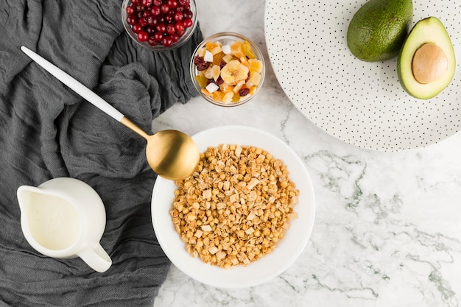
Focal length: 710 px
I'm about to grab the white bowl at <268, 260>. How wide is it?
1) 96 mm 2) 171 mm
2
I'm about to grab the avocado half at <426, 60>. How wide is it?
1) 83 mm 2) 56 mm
2
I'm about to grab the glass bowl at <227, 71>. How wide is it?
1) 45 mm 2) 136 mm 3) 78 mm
3
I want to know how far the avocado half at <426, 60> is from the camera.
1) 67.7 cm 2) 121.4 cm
1
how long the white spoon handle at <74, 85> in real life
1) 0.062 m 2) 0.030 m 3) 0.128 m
3
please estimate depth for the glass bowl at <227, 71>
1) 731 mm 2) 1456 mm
1
